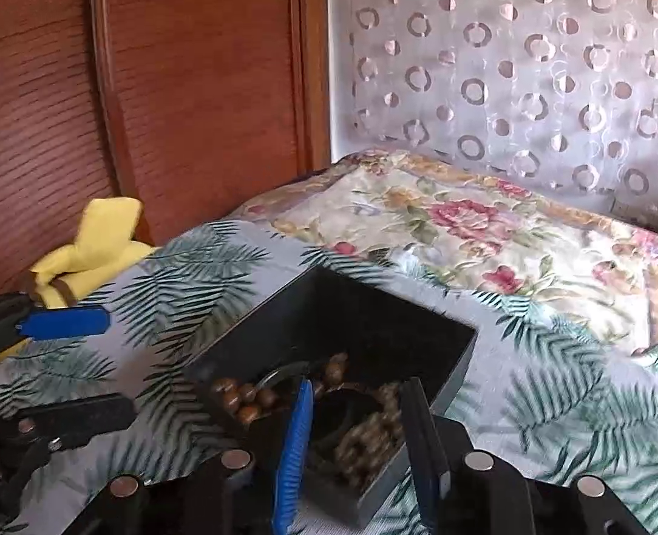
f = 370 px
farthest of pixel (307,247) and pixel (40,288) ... Pixel (40,288)
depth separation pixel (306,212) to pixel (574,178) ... 59.6 centimeters
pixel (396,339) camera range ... 24.5 centimeters
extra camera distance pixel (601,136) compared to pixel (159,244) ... 44.6 centimeters
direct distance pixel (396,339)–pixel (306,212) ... 80.0 centimeters
